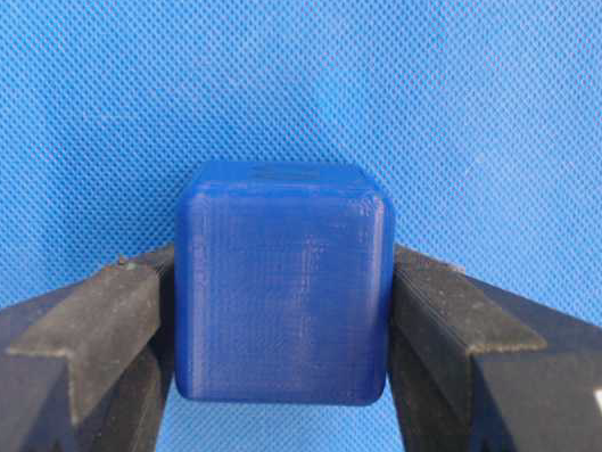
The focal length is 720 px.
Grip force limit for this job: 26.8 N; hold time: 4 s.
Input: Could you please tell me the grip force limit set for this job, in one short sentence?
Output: The grip force limit is 26.8 N.
Input: Next, the distance between the blue block at (283, 286) and the bright blue cloth at (283, 64). Report lengths in inches.
Output: 2.1
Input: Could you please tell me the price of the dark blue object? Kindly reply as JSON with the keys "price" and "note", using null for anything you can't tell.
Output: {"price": null, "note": "The price can't be told from the photo."}
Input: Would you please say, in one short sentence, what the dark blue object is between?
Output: The dark blue object is between the two dark gripper fingers.
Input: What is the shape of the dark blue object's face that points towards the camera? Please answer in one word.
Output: Square
Input: Pixel (278, 41) is less than 3 inches from camera, true? Return a boolean.
Output: False
Input: The blue block at (283, 286) is less than 8 inches from camera, true? Return a boolean.
Output: True
